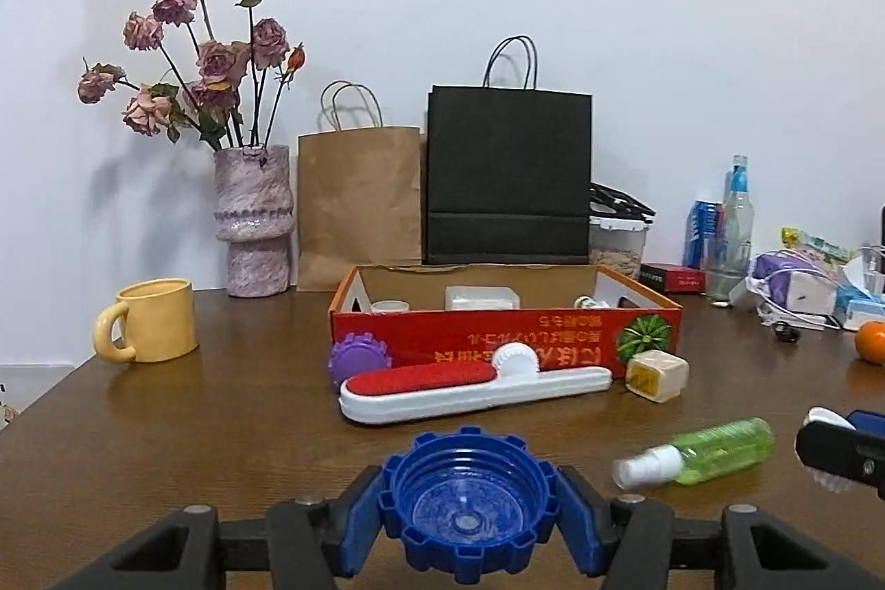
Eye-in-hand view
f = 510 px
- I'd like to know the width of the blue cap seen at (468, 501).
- 4.8 centimetres
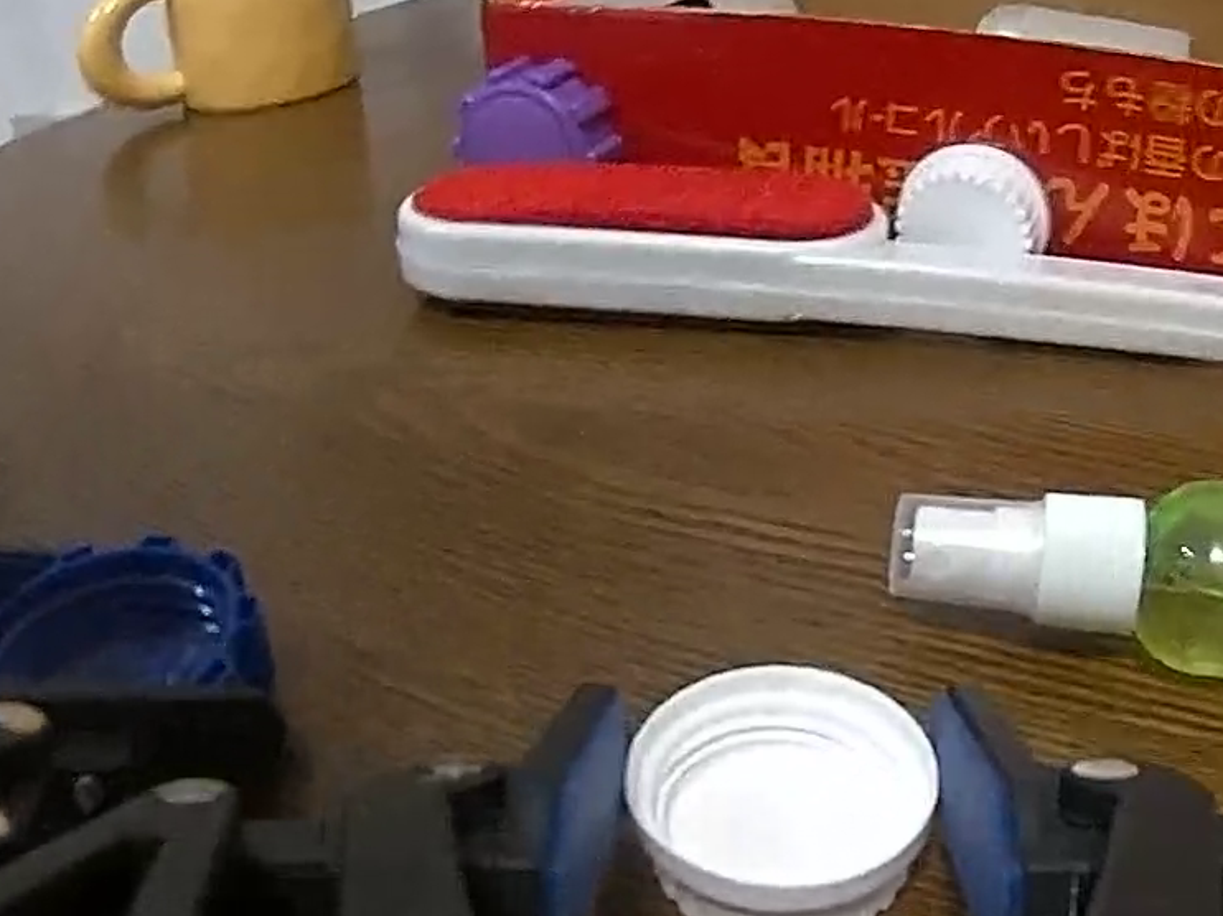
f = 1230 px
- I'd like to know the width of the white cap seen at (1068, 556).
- 1.8 centimetres
